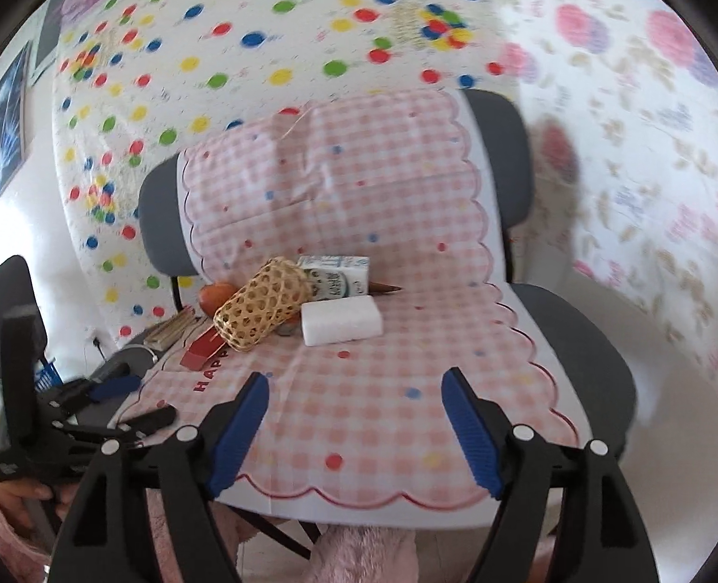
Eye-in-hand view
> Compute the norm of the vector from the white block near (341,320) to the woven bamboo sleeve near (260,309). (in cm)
About 10.7 centimeters.
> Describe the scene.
A few small objects are grouped on a checked sheet draped over dark grey chairs. Behind them hang sheets with colourful dots and with flowers. Black gripper fingers with blue pads reach in from the bottom.
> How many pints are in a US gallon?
There are 8 US pints in a US gallon.
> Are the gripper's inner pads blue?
Yes, they are blue.
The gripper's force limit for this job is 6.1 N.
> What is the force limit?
The gripper's force limit is 6.1 N.
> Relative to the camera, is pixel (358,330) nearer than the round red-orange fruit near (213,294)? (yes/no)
Yes.
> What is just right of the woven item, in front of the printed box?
It is a plain white block with rounded edges.
